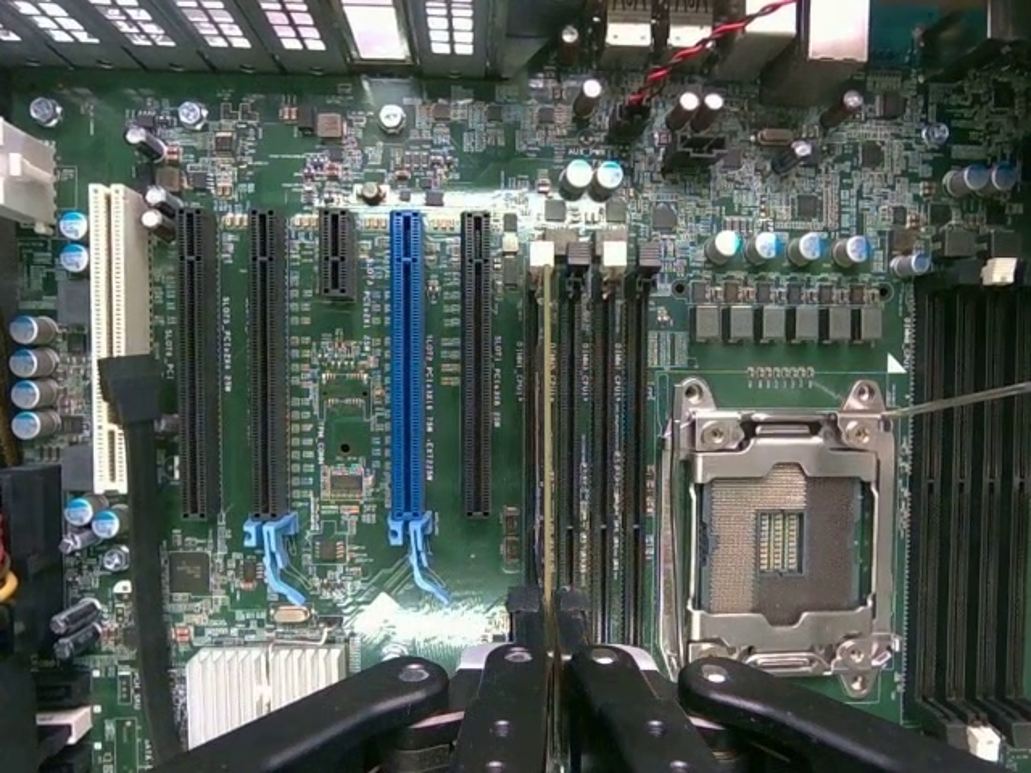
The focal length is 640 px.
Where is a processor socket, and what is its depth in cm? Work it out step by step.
Location: (785, 498)
Opposite edges: (678, 539), (894, 535)
Size in the image = sqrt((894 - 678)^2 + (539 - 535)^2) = 216 px
True size ≈ 7.1 cm
Distance = focal length * true size / size in the image = 640 * 7.1 / 216 = 21.0 cm
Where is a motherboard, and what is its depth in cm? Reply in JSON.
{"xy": [488, 337], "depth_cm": 19.1}
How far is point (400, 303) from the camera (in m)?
0.184
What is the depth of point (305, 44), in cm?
17.2
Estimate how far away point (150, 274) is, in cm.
18.6
